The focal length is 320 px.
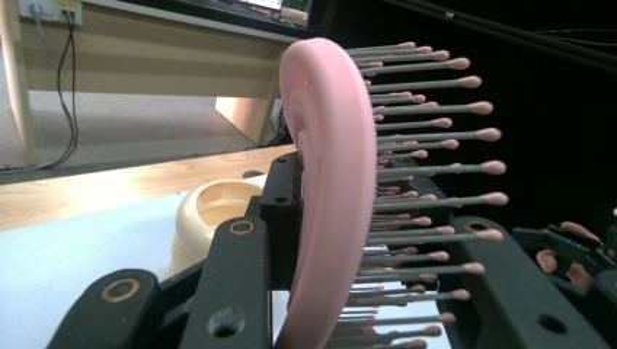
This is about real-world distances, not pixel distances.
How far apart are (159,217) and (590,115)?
1215mm

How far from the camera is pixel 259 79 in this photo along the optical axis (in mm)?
1872

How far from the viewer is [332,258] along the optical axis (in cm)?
5.5

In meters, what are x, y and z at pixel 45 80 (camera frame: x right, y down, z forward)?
(-1.026, -0.367, 1.223)

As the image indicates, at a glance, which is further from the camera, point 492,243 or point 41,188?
point 41,188

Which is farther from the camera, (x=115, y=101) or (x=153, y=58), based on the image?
(x=115, y=101)

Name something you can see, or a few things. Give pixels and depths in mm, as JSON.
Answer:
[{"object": "cup", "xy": [211, 211], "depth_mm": 303}, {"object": "brush", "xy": [328, 197], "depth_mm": 55}]

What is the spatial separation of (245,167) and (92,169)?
1.291 meters

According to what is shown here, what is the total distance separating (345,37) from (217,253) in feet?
4.926

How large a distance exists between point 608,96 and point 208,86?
5.343 ft

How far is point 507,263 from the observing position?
0.202 ft

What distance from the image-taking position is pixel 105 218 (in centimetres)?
34.4

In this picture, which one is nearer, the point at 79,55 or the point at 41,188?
the point at 41,188

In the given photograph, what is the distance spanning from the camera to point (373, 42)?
4.402ft

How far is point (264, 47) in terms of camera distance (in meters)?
1.769

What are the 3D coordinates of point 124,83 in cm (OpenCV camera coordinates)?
(-82.4, -40.7, 140.4)

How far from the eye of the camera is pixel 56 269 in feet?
0.922

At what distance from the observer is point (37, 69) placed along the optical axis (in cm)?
118.7
